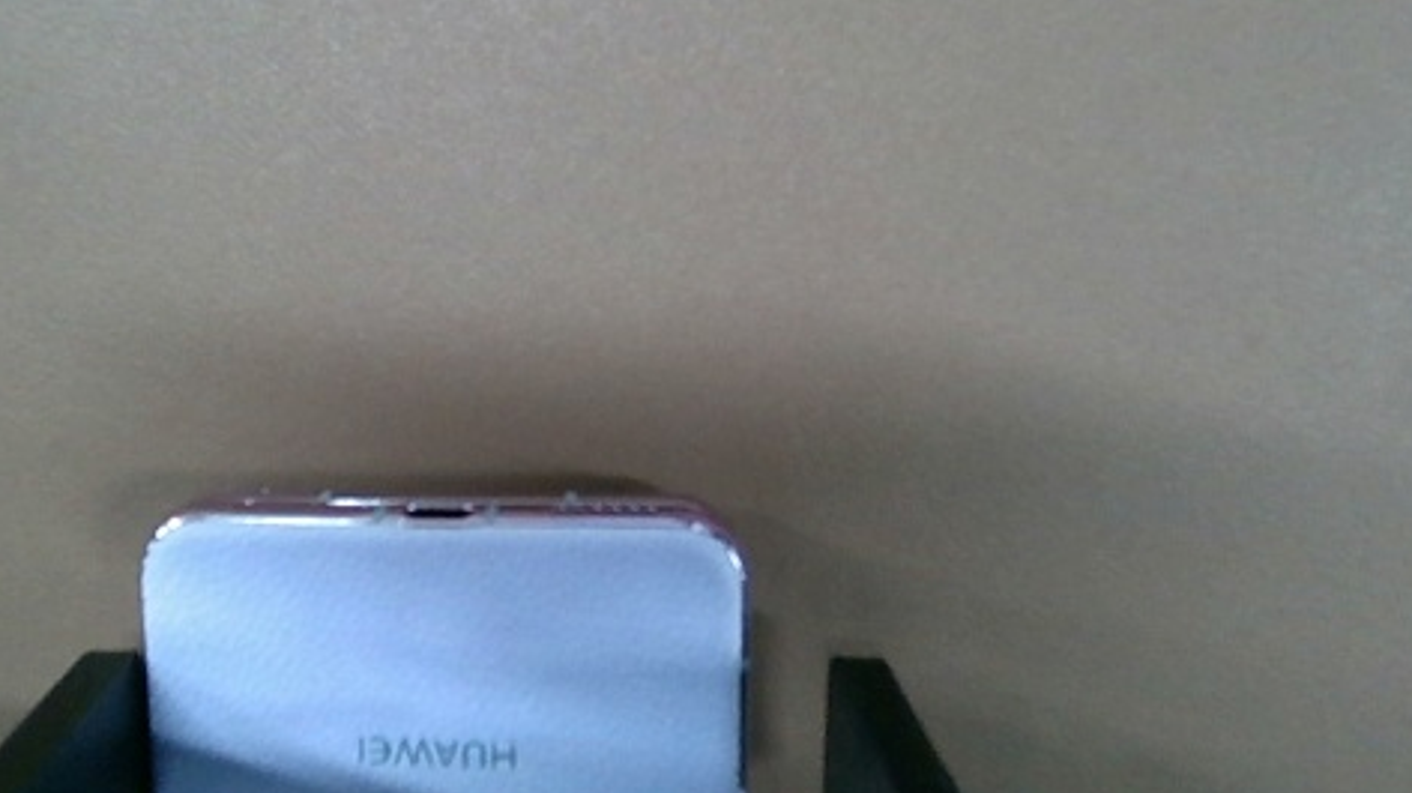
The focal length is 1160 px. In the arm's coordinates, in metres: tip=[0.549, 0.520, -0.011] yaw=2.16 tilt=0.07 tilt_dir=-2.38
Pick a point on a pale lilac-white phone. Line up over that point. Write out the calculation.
Pale lilac-white phone: at (447, 725)
Going straight down, the gripper lands at: (496, 686)
Gap right in the picture ~ -0.004 m
Gap up in the picture ~ 0.006 m (measured in the arm's xy plane; from this camera angle, the point appears below the landing spot)
Picture right, in the arm's axes = (cos(yaw), sin(yaw)) = (cos(2.16), sin(2.16)) = (-0.556, 0.831)
Picture up, in the arm's axes = (-sin(yaw), cos(yaw)) = (-0.831, -0.556)
Move = gap right * picture right + gap up * picture up = -0.004 * (-0.556, 0.831) + 0.006 * (-0.831, -0.556) = (-0.003, -0.007) m
New position = tip + move = (0.549, 0.520) + (-0.003, -0.007) = (0.546, 0.513) m
Length of the move = sqrt((-0.003)**2 + (-0.007)**2) = 0.008 m
Lined up to begin with (within 0.02 m)? 0.008 < 0.02, so yes
